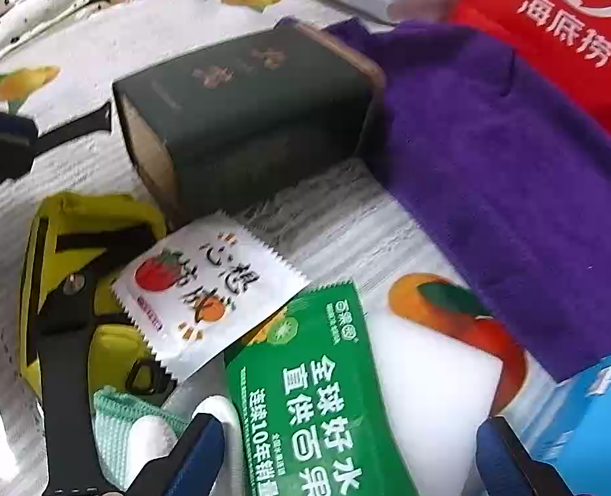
Distance of the point at 291,161 from the lens, in m? Round it. Answer in JSON.
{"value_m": 0.20}
depth of the point at 69,177 relative to the point at 165,252, how much more
Report lengths in m. Round it. Answer in JSON.
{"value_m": 0.05}
how far away is the yellow pouch at 78,235 from the camera in this shot
Report lengths in m. Round it. Answer in JSON.
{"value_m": 0.17}
Does the point at 358,44 appear deeper in the image than the point at 319,231? Answer in JSON.
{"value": true}
Determine whether the point at 146,336 is positioned at a distance of less than 0.26 metres from the camera. Answer in JSON.
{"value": true}
Distance of the point at 412,466 from the lens, in m? Round it. Answer in JSON.
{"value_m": 0.10}
